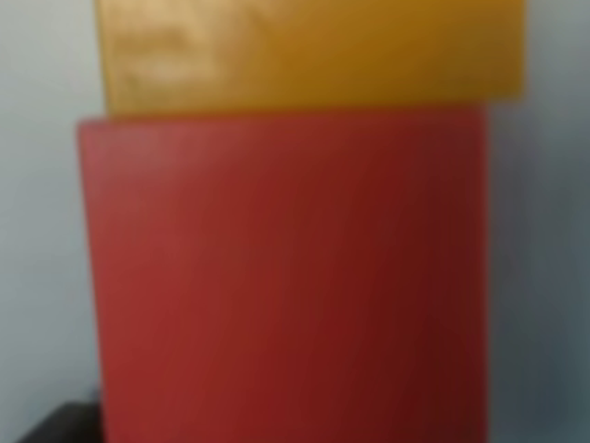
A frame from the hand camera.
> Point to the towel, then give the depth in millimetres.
Not in this picture.
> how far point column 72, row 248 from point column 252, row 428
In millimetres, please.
44 millimeters.
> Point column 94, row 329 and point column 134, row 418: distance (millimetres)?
33 millimeters.
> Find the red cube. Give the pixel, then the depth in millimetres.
column 289, row 300, 90 millimeters
